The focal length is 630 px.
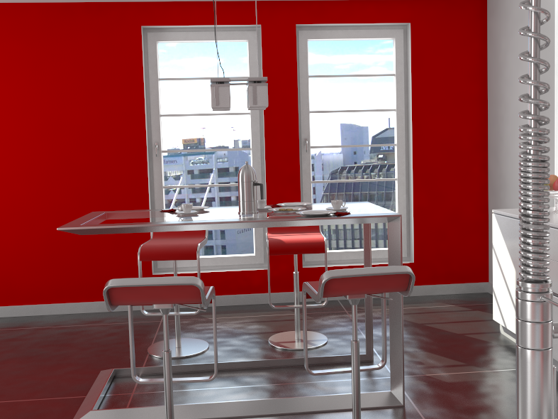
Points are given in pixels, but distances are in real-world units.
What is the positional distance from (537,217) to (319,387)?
303cm

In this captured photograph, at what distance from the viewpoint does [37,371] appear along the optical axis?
400 cm

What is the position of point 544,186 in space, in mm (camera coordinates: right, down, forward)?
(302, -26, 712)

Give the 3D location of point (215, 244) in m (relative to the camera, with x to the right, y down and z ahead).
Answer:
(-0.56, 0.31, 5.58)

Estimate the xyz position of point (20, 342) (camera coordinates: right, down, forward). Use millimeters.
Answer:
(-1878, 964, 4618)

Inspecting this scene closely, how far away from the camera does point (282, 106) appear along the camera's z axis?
5.39 meters

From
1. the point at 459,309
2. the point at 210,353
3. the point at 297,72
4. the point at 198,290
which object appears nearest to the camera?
the point at 198,290

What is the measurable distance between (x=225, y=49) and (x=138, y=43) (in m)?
0.73

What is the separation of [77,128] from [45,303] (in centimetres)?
151

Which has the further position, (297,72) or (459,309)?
(297,72)

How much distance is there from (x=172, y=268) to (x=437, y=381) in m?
2.74

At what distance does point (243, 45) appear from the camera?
543 centimetres

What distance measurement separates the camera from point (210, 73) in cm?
543

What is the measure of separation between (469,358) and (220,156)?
269 centimetres

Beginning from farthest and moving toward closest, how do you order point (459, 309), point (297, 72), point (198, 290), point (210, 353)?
point (297, 72)
point (459, 309)
point (210, 353)
point (198, 290)

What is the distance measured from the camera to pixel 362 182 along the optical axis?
563cm

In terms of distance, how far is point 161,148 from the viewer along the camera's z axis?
17.9 ft

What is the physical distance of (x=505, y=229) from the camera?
4.21m

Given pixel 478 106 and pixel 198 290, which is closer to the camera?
pixel 198 290

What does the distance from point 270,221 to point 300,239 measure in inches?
44.4

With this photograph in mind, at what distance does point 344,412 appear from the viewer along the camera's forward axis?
10.6 feet

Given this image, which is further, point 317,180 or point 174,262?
point 317,180

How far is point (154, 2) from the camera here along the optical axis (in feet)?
17.1
